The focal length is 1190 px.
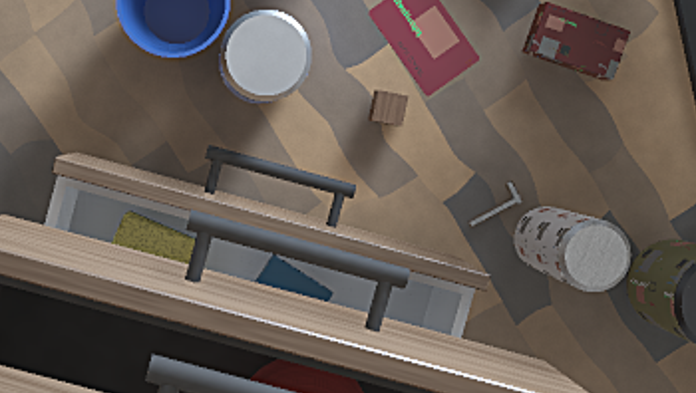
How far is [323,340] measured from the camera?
0.55m

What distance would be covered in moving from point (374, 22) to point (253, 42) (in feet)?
0.53

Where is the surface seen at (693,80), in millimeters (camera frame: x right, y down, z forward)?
(280, -95, 1010)

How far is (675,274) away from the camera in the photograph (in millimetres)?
929

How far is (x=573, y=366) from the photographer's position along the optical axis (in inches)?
40.25

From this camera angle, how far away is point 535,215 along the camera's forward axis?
97.9 centimetres

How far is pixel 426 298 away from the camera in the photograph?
3.235 feet

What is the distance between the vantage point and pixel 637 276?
99.7 centimetres

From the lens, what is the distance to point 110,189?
851 mm

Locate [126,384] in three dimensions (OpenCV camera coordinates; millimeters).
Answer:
(-126, 107, 670)

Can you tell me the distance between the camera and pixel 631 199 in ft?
3.34
